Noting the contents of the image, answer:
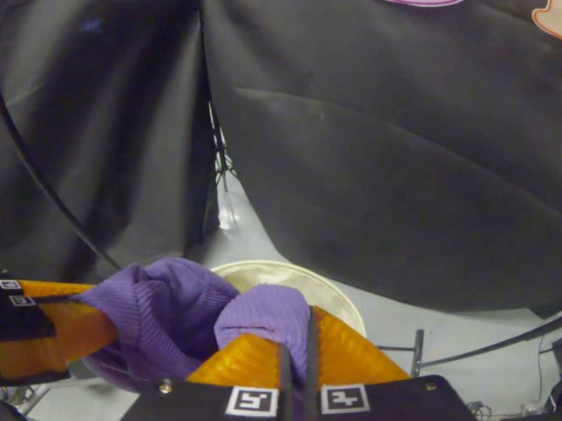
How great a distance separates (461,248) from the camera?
0.55 m

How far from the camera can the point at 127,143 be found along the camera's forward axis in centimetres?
62.1

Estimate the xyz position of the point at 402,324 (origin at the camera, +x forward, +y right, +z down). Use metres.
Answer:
(0.737, 0.369, 0.409)

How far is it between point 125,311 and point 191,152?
2.114ft

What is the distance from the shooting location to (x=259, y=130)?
66.4 centimetres

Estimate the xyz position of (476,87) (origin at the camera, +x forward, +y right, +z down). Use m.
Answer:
(0.347, 0.335, -0.240)

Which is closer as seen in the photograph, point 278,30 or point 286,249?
point 278,30

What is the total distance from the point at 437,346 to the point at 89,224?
1.14 m

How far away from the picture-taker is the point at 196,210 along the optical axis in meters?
0.85

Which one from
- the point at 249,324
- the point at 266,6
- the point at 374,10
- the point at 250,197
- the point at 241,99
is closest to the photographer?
the point at 249,324

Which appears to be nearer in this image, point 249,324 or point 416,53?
point 249,324

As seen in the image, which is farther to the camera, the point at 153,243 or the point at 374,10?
the point at 153,243

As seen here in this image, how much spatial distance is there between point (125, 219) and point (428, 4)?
0.98 metres

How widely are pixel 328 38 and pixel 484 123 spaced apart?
1.149ft

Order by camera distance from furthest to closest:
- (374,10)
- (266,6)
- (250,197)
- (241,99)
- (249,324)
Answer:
1. (250,197)
2. (241,99)
3. (266,6)
4. (374,10)
5. (249,324)

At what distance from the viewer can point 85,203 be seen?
0.65m

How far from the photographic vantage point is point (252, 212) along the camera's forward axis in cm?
100.4

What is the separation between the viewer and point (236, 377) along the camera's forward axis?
0.09 metres

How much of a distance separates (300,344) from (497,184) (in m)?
0.53

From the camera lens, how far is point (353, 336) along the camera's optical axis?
4.32 inches

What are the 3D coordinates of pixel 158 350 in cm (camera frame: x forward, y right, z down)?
(13.9, -7.7, 9.9)

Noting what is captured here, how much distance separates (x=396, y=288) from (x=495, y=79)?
0.67 m

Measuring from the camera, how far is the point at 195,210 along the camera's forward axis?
2.773ft
